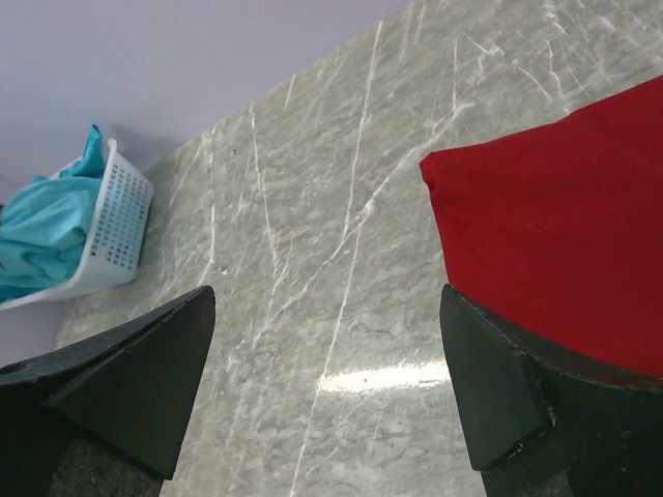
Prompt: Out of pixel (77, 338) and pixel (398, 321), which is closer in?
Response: pixel (398, 321)

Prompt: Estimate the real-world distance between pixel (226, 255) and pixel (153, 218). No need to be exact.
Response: ~24 centimeters

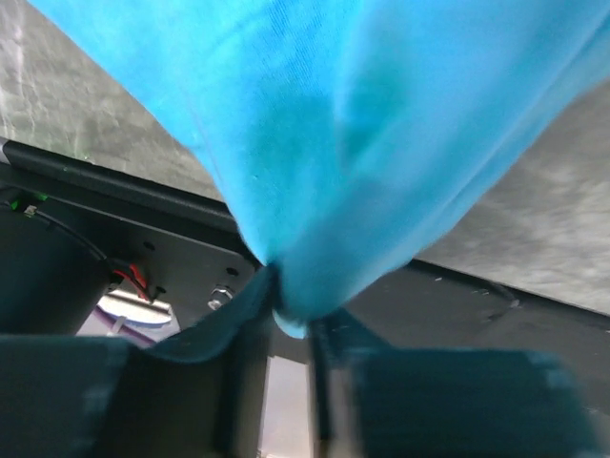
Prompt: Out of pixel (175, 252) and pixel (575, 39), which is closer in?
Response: pixel (575, 39)

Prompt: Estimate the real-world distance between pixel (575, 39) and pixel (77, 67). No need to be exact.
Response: ~14 centimeters

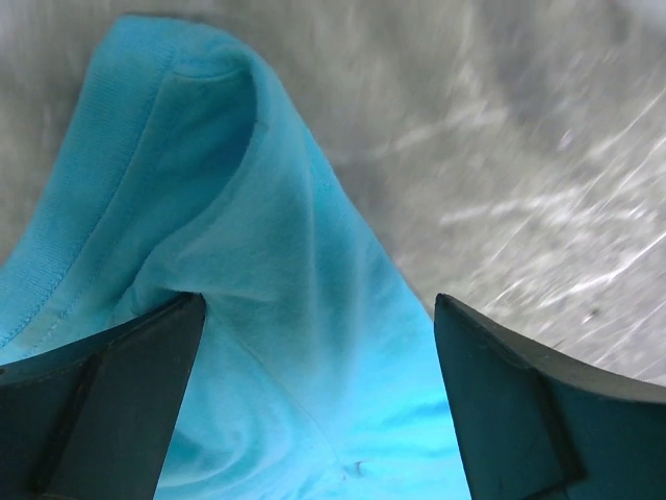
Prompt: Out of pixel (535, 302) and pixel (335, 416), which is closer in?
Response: pixel (335, 416)

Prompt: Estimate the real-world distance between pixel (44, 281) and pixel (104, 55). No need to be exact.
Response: ~7 centimeters

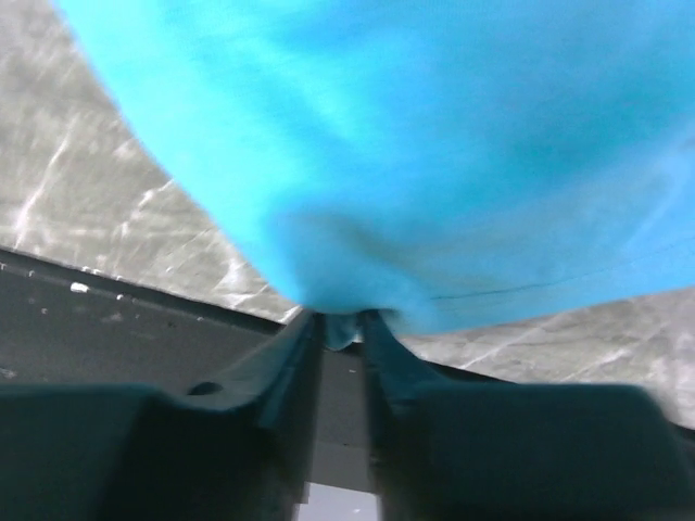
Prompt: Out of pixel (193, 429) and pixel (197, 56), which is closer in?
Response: pixel (193, 429)

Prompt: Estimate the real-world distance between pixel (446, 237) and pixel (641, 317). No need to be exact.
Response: ~9 centimeters

